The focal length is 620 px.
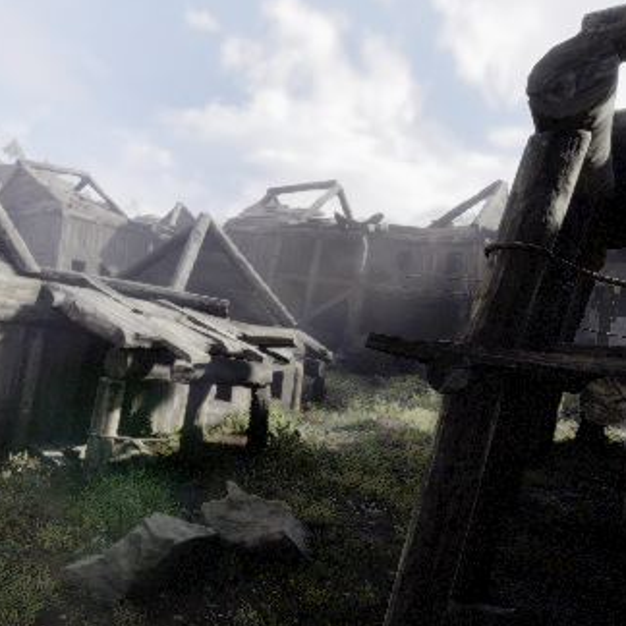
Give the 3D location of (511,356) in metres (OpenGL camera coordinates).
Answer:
(1.41, -0.33, -4.72)

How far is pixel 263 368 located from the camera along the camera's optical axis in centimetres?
1354

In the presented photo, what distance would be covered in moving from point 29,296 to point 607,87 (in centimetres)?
937

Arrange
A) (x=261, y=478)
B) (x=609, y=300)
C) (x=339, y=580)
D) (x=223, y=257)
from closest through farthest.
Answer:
1. (x=339, y=580)
2. (x=261, y=478)
3. (x=609, y=300)
4. (x=223, y=257)

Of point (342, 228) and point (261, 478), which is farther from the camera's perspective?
point (342, 228)

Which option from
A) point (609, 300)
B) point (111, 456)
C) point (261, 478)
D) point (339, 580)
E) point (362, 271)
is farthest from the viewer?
point (362, 271)

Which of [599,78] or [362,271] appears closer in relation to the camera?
[599,78]

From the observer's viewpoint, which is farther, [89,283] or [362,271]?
[362,271]

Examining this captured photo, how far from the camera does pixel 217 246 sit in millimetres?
20551

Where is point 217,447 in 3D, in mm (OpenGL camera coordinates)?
(-2109, -2922, -13116)

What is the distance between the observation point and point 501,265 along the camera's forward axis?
16.4 feet

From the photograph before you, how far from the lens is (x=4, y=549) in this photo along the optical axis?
6.83 metres

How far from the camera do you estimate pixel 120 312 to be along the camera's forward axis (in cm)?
1075

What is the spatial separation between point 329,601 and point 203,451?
22.4 feet

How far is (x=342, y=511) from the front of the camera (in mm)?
10048

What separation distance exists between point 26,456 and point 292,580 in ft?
17.9

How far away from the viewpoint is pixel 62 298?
1057 centimetres

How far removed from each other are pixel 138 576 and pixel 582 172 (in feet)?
19.6

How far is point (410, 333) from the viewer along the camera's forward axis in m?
30.3

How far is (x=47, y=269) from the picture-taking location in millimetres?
14097

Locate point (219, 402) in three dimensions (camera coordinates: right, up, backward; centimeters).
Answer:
(-250, -237, -1590)

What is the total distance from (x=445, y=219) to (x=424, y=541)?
96.2 ft

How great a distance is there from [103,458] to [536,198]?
7634 millimetres
